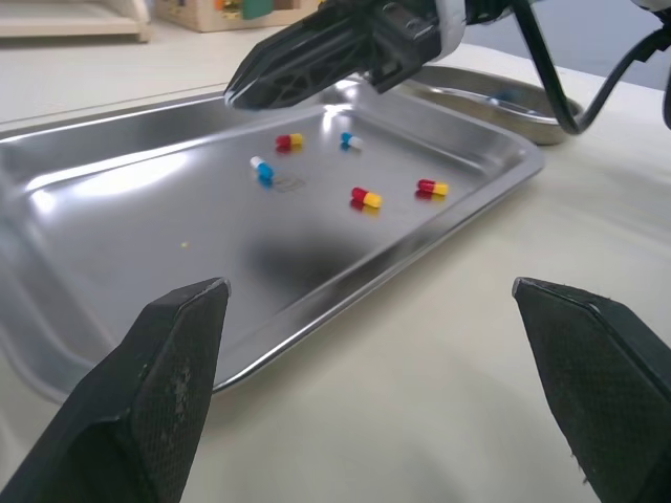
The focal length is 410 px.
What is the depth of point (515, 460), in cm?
12.0
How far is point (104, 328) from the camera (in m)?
0.15
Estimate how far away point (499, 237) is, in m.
0.22
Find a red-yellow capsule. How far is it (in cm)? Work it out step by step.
Position in the image: (371, 199)
Endpoints: (351, 192), (381, 203)
Size in pixels = sqrt((381 - 351)**2 + (203 - 192)**2) = 32 px
True size ~ 1.9 cm
Distance = focal length * true size / size in pixels = 410 * 1.9 / 32 = 24.3 cm
